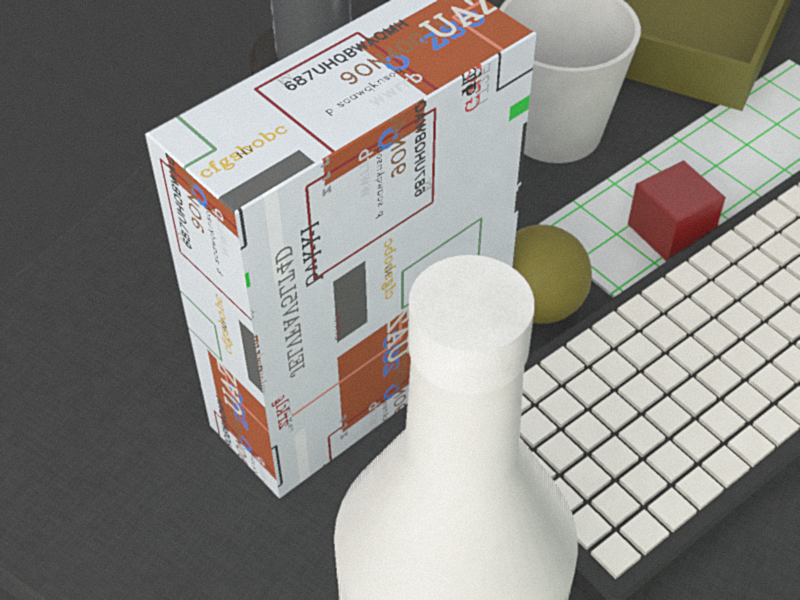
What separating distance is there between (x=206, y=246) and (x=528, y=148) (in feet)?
1.04

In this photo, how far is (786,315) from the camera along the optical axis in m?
0.65

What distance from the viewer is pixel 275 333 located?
506 millimetres

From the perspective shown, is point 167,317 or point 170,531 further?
point 167,317

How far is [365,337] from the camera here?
56.1 cm

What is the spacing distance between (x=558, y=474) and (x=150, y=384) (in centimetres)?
22.2

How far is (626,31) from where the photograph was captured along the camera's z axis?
71.8 centimetres

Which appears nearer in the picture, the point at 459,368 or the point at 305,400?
the point at 459,368

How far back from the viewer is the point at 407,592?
346 millimetres

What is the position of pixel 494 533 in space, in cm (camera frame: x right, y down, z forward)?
(2.6, 6.5, 33.4)

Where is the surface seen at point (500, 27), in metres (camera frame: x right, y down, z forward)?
(0.043, -0.115, 0.509)

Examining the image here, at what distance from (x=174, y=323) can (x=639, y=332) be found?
0.26 m

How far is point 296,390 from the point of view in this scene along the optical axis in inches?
21.49

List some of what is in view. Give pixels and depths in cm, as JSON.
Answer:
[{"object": "box", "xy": [339, 217], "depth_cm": 48.8}, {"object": "cup", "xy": [574, 93], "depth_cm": 69.4}]

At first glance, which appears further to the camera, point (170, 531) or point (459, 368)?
point (170, 531)

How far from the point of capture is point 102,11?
6.041ft

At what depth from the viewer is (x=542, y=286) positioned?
0.63 m

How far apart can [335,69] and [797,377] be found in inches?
11.69
